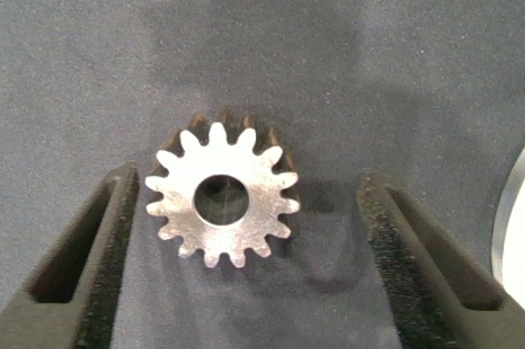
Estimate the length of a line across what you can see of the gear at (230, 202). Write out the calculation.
True size ≈ 3.7 cm
Edge pixels: (172, 144), (264, 236)
Size in the image = sqrt((264 - 172)^2 + (236 - 144)^2) = 130 px
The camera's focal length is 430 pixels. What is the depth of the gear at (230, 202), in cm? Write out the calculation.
Distance = focal length * true size / size in the image = 430 * 3.7 / 130 = 12.2 cm
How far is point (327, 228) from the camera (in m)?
0.143
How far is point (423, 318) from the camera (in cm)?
8.4
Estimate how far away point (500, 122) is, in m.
0.126
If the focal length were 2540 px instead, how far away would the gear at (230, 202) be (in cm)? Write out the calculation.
Distance = focal length * true size / size in the image = 2540 * 3.7 / 130 = 72.3 cm
